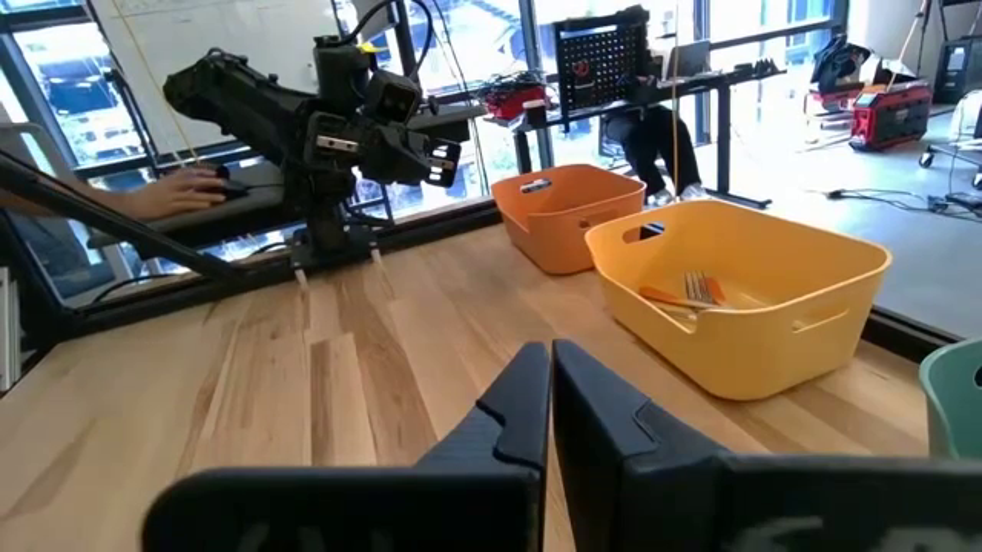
the yellow bin @ (795,273) is the destination; in depth from the camera, the orange bin @ (560,193) goes closer
The horizontal direction the yellow bin @ (795,273) must move in the image to reach the orange bin @ (560,193) is left.
